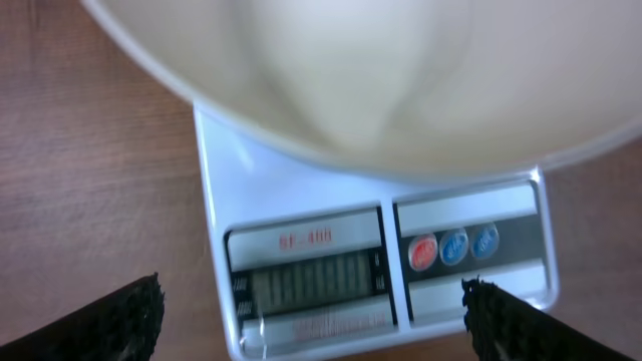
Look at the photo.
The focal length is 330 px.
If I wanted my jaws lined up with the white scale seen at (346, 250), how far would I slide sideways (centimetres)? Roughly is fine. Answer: right by 1
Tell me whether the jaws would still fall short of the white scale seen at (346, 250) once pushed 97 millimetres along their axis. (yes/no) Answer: no
